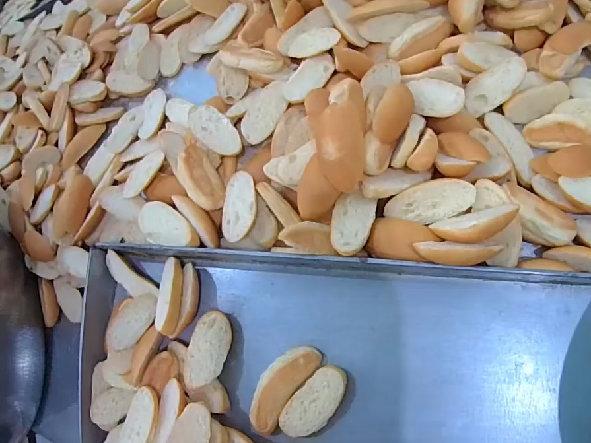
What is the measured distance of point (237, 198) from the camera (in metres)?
0.43

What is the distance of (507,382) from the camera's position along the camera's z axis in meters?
0.34

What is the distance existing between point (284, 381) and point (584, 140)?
1.361 ft

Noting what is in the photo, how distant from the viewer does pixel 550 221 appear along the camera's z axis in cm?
32.5

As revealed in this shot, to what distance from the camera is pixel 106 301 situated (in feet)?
1.61

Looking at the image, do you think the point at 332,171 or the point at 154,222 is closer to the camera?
the point at 332,171

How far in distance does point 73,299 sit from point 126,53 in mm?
383

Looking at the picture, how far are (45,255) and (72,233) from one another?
0.202ft

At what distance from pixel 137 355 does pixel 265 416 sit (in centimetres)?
16.1

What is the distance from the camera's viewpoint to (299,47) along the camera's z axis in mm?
465

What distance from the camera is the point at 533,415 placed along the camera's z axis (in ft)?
1.05

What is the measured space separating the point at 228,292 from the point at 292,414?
150 millimetres

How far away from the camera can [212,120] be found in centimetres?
47.0

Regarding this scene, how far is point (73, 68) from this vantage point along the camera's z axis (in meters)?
0.58

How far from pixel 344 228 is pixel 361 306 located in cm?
8.6

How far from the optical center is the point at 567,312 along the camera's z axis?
339 mm

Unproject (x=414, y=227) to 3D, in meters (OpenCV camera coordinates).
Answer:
(0.110, 0.005, 0.368)

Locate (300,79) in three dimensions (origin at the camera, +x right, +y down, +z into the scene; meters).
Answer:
(0.000, -0.162, 0.448)

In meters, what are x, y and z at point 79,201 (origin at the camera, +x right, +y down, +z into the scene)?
(-0.309, -0.035, 0.519)
